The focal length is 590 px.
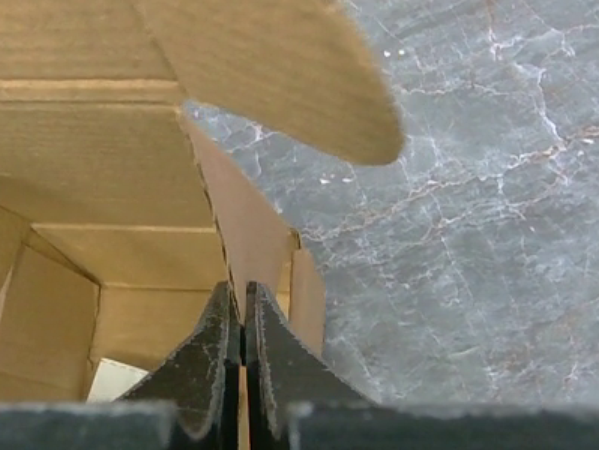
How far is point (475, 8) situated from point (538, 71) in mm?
48

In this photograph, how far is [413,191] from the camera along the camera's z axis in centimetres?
27.4

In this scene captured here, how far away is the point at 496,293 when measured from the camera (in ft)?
0.83

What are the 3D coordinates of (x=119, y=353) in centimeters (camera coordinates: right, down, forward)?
(-8.0, 5.7, 25.4)

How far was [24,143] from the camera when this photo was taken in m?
0.13

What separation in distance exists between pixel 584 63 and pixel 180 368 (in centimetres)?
27.0

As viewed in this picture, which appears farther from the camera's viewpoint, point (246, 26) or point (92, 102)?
point (92, 102)

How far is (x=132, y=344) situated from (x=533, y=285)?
17.3cm

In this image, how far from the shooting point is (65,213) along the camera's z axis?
0.18 metres

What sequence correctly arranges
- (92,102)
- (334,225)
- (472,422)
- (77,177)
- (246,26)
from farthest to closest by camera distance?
(334,225) > (77,177) > (92,102) > (246,26) > (472,422)

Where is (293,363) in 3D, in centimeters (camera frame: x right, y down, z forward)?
(-0.1, 2.2, 9.5)

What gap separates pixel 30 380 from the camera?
22.4cm

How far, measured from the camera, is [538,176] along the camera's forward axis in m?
0.27

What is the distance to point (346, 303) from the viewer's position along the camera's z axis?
0.26m

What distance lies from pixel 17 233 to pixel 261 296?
10.5 centimetres

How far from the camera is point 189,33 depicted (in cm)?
8.5

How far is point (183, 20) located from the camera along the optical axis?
83mm

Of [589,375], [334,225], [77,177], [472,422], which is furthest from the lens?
[334,225]

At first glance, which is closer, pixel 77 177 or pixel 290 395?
pixel 290 395

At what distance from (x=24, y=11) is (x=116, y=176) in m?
0.07

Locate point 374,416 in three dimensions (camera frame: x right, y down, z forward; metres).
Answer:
(0.004, 0.011, 0.034)

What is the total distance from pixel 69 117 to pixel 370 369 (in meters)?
0.17

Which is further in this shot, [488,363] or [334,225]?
[334,225]
